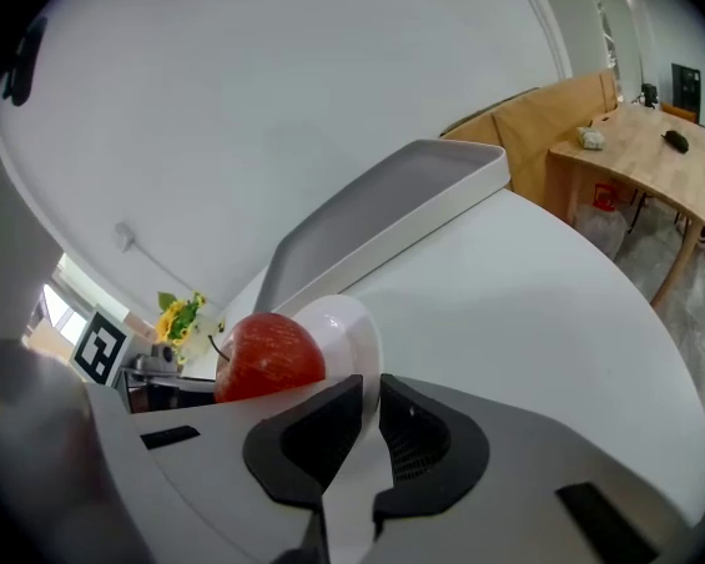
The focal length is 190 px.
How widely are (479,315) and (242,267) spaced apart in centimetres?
74.1

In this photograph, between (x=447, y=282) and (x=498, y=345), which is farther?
(x=447, y=282)

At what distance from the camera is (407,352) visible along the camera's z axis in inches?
4.94

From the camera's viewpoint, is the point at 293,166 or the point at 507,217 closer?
the point at 507,217

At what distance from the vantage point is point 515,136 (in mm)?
434

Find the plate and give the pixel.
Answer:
(346,328)

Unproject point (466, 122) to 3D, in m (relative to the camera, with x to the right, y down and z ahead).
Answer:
(0.346, -0.510, 0.429)

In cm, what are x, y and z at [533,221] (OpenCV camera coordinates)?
(14.8, -5.2, 11.2)

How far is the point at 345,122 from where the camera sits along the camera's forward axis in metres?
0.445

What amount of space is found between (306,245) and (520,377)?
1.187 ft

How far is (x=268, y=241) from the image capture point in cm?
61.9

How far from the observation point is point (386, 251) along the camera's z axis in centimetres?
18.2

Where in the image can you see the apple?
[271,358]

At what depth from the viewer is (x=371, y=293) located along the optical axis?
184mm

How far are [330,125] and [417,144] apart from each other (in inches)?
11.29

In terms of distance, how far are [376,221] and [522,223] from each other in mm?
176

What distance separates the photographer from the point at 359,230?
26.6cm

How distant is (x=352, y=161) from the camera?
1.692 feet

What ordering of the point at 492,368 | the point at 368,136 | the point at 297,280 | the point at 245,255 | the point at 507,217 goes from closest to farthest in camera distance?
the point at 492,368 < the point at 507,217 < the point at 297,280 < the point at 368,136 < the point at 245,255
